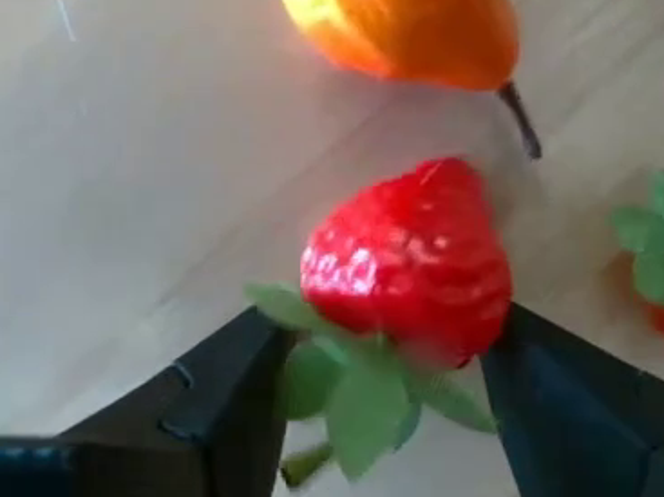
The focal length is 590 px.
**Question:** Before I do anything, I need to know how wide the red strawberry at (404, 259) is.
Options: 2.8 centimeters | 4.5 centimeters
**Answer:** 2.8 centimeters

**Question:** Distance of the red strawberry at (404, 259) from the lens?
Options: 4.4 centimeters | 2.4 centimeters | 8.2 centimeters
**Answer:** 8.2 centimeters

